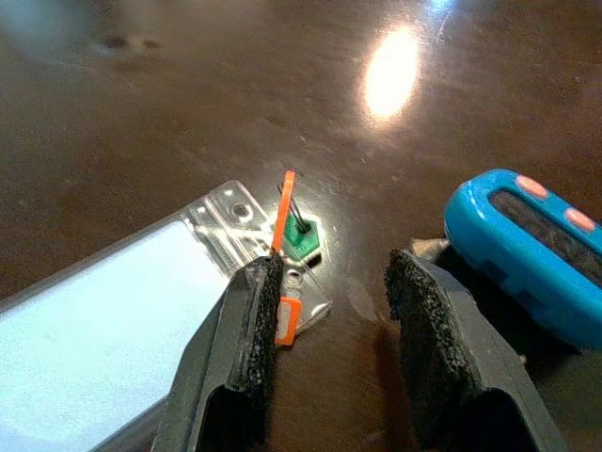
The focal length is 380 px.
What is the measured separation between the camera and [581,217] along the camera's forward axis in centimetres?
11.7

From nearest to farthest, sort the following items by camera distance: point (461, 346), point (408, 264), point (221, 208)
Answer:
1. point (461, 346)
2. point (408, 264)
3. point (221, 208)

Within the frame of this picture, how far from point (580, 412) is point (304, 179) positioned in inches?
4.54

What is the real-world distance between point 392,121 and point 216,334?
142 mm

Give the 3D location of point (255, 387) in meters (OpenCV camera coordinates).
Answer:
(-0.008, 0.030, 0.068)

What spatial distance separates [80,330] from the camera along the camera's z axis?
0.108 m

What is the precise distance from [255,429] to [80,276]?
0.080 meters

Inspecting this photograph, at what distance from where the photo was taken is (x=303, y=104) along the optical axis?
185 mm

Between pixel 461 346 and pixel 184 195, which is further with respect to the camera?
pixel 184 195

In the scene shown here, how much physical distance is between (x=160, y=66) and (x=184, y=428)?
0.602ft

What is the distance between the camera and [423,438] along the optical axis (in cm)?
7.9

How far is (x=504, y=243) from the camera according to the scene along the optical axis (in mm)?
108

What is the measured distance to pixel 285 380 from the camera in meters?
0.108

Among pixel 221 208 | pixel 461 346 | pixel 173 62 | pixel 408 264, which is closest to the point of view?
pixel 461 346

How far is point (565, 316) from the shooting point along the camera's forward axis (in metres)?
0.103

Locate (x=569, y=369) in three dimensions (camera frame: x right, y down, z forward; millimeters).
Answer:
(81, 44, 114)

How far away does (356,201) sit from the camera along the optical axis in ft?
0.492

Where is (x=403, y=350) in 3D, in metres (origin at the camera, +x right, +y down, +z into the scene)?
(0.025, 0.032, 0.094)

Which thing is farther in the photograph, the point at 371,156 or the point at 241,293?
the point at 371,156

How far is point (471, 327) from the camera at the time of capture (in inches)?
2.92

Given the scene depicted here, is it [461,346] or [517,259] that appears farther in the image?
[517,259]

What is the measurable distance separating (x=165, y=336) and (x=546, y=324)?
0.358ft

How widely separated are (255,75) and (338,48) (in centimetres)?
5.5
